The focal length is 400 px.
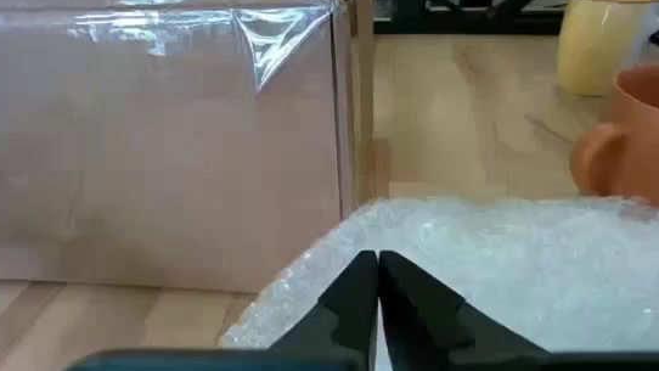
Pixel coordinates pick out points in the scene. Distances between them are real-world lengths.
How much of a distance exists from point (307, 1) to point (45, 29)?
0.11 metres

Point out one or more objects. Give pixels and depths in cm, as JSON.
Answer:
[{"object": "bubble wrap", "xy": [534, 279], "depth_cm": 20.1}, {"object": "box", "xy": [150, 146], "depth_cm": 19.6}]

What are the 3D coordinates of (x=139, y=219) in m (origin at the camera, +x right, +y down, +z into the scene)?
(-0.109, 0.020, 0.228)

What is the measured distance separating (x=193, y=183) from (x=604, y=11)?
433mm

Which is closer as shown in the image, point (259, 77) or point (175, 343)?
point (259, 77)

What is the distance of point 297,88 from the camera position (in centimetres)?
17.6

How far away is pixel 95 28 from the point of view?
170 mm

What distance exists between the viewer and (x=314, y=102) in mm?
179

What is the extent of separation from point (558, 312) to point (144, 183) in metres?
0.22

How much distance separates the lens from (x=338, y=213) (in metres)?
0.21

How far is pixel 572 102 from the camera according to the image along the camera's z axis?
427 millimetres

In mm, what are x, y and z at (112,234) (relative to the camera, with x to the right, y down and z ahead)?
(-129, 29, 236)

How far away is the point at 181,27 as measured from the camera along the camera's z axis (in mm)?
166

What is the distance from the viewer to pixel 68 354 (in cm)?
21.6

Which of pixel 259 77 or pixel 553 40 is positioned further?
pixel 553 40

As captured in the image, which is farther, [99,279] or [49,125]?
[99,279]

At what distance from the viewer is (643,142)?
0.762ft

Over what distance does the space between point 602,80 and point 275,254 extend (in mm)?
423
